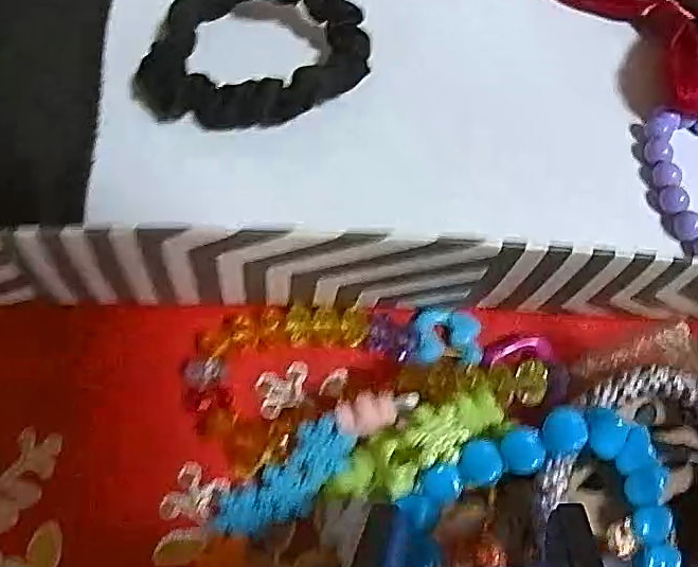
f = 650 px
[request] Depth to the point at 632,440, please.
A. 0.23 m
B. 0.13 m
[reply] B
[request] How far away does the point at 169,13 sit from the point where this was shot?
A. 0.18 m
B. 0.32 m
C. 0.11 m
[reply] A
[request] How far is the point at 427,455 away from the point at 226,120?
A. 0.06 m
B. 0.03 m
C. 0.02 m
D. 0.11 m
[reply] D
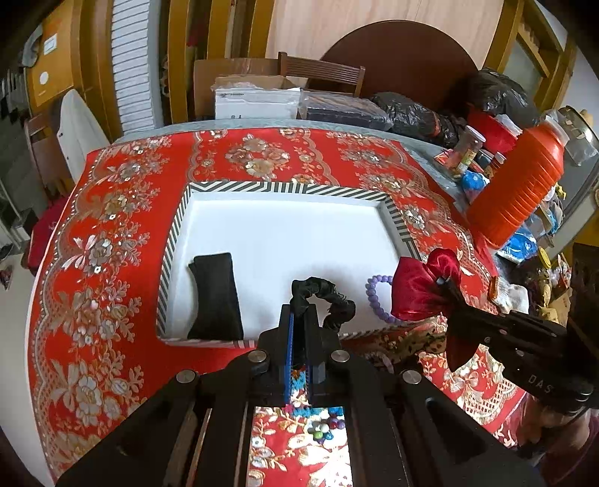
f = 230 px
[request] Depth to the point at 206,293, please.
A. 0.13 m
B. 0.22 m
[reply] B
[request] How far away does the point at 229,356 sit from the point where this was shot?
A. 0.15 m
B. 0.22 m
[reply] B
[request] How far is the point at 206,293 away from the point at 134,256?
A. 0.04 m
B. 0.02 m
C. 0.08 m
D. 0.14 m
[reply] D
